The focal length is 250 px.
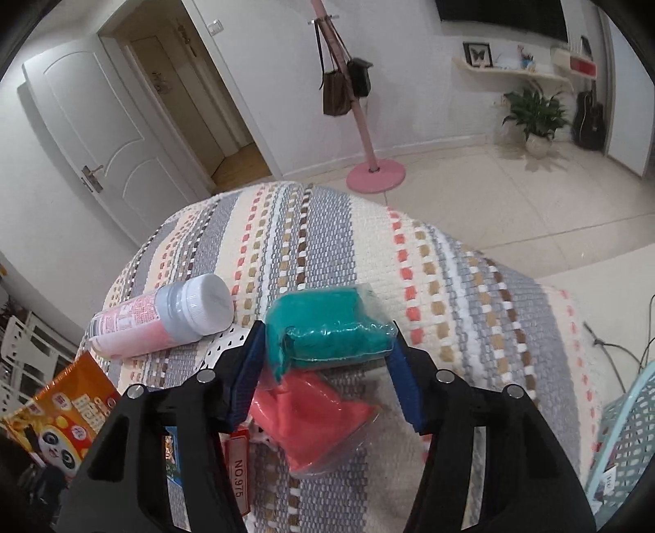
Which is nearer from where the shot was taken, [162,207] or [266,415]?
[266,415]

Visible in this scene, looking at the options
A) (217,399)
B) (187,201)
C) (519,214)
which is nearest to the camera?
(217,399)

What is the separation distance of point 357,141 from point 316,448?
168.7cm

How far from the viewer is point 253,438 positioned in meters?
0.116

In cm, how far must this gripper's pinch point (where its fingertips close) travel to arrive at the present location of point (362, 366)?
2.4

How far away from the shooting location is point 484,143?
4.459 feet

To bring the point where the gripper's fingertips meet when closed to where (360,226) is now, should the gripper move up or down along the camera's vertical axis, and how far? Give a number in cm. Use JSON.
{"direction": "up", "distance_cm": 6.4}

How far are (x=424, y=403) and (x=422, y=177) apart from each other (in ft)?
4.906

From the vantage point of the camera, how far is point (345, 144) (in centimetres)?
152.3

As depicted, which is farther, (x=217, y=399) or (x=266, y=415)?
(x=266, y=415)

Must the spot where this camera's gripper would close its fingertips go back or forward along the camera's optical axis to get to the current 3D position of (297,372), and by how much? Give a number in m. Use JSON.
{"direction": "back", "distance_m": 0.025}

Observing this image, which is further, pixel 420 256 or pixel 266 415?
pixel 420 256

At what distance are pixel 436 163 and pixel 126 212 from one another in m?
1.954

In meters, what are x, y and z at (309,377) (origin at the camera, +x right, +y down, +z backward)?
(-0.008, 0.050, -0.106)

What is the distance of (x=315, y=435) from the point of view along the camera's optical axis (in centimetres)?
9.4

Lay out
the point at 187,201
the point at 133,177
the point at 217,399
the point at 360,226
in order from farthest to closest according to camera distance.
the point at 187,201, the point at 133,177, the point at 360,226, the point at 217,399

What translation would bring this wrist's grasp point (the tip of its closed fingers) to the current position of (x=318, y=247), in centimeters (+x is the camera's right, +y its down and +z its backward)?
(-0.7, -5.0, -5.0)

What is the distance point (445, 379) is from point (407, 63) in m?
1.616

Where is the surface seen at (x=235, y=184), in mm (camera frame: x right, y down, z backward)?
(-855, -768, -2159)

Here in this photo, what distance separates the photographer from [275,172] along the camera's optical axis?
1.732 m

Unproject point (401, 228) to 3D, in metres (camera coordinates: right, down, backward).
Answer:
(0.050, -0.025, -0.162)

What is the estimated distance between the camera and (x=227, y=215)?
248mm

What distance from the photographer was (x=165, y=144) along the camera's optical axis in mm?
1568

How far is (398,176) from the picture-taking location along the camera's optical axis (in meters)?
1.376

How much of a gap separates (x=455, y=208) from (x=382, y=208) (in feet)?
3.766

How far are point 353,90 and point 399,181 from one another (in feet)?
1.908

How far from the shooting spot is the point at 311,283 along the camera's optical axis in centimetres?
16.5
